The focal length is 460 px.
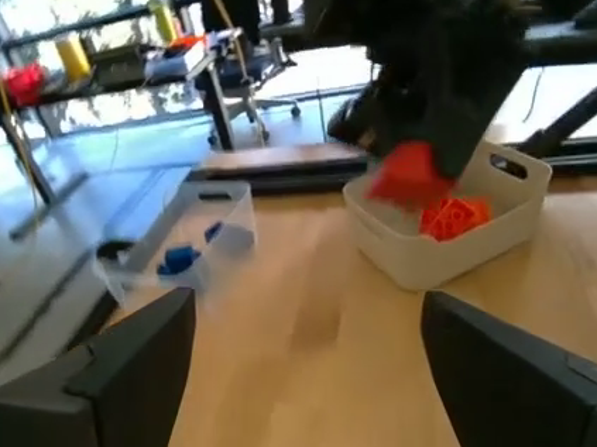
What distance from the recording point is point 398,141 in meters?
0.30

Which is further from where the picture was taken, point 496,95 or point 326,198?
point 326,198

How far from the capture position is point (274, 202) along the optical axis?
2.446 ft

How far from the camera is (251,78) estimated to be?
2870 mm

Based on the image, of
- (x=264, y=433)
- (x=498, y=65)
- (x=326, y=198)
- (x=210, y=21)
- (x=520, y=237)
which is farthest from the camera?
(x=210, y=21)

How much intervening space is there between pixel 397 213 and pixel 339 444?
12.70 inches

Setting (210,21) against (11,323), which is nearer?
(11,323)

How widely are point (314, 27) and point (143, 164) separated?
10.674 feet

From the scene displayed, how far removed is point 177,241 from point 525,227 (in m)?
0.45

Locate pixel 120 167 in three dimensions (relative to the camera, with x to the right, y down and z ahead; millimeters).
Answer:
(-1349, -428, 3358)

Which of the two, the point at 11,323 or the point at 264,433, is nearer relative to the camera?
the point at 264,433

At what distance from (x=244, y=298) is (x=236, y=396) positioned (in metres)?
0.14

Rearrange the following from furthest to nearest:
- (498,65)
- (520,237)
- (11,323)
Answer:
(11,323), (520,237), (498,65)

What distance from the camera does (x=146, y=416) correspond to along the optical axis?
0.240ft

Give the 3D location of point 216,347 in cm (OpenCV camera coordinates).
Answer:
(-9.2, 13.9, 50.3)

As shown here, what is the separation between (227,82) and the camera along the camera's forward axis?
278.6 centimetres

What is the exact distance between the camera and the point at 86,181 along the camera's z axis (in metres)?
3.26

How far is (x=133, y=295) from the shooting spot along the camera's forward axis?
518 mm

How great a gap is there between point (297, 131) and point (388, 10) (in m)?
2.94

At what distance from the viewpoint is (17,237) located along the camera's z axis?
8.982 ft

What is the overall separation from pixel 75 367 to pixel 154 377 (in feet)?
0.05

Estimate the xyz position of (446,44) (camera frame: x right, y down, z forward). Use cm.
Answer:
(7.7, -9.4, 24.7)

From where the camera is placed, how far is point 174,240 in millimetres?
670
